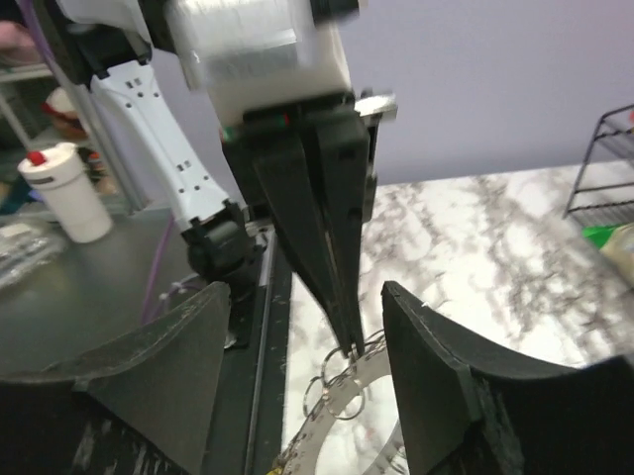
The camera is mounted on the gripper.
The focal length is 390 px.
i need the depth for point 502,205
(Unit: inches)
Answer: Somewhere near 26.1 in.
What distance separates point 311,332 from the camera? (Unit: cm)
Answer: I'd estimate 51.0 cm.
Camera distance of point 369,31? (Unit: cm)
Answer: Around 61.7 cm.
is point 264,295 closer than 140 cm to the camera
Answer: yes
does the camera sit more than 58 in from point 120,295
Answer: no
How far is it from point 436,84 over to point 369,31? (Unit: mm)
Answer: They're about 148 mm apart.
